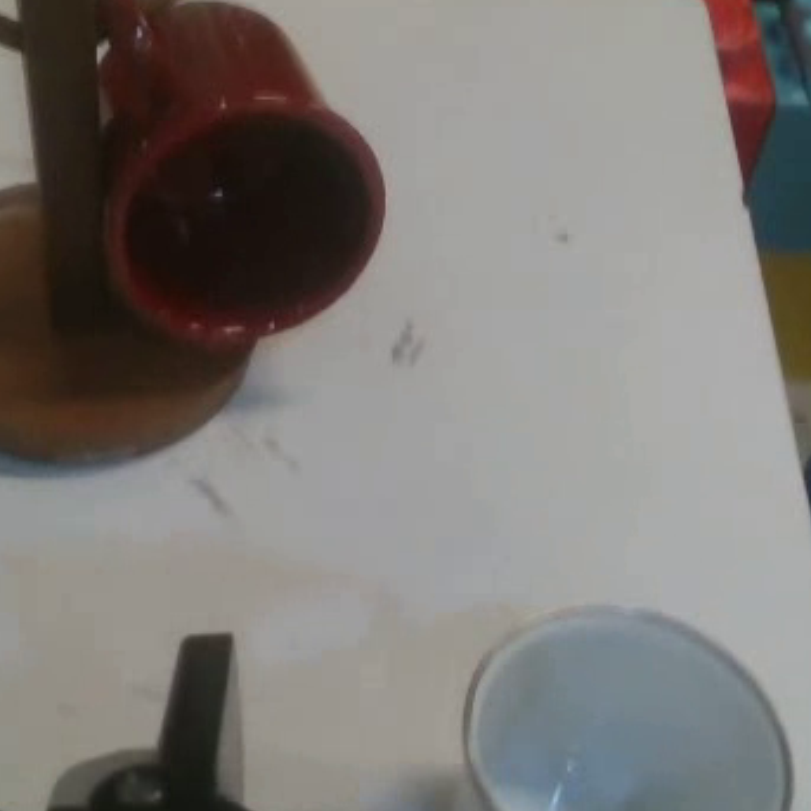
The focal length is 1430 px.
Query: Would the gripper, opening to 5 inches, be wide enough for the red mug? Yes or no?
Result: Yes.
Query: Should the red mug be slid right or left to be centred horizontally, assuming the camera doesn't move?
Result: Right.
